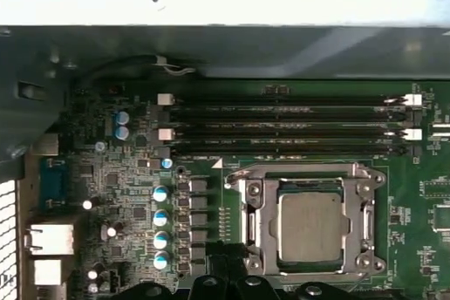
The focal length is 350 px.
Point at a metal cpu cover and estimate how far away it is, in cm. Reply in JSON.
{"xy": [309, 225], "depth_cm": 21.1}
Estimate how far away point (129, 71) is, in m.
0.198
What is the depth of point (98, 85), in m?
0.215
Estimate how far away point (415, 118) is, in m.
0.205
